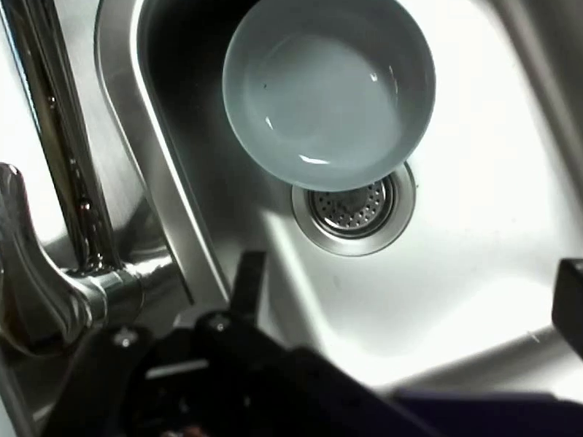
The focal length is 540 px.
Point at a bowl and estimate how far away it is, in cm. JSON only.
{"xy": [329, 82], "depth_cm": 49.5}
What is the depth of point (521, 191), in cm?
50.2
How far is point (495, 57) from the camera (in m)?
0.497
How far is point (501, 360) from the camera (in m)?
0.501
